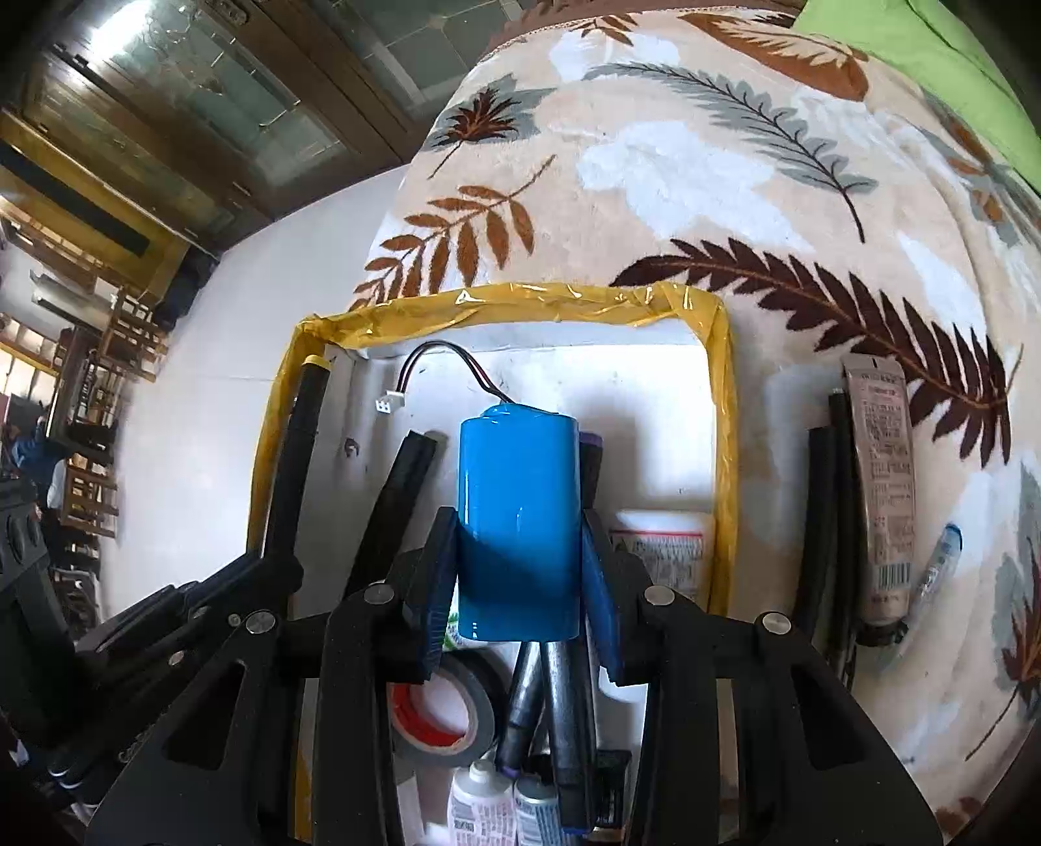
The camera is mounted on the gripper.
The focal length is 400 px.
How wide is the blue battery pack, so I know how far to open the claw? -> approximately 3.3 cm
Report the depth value at the black tape roll. -> approximately 13.2 cm
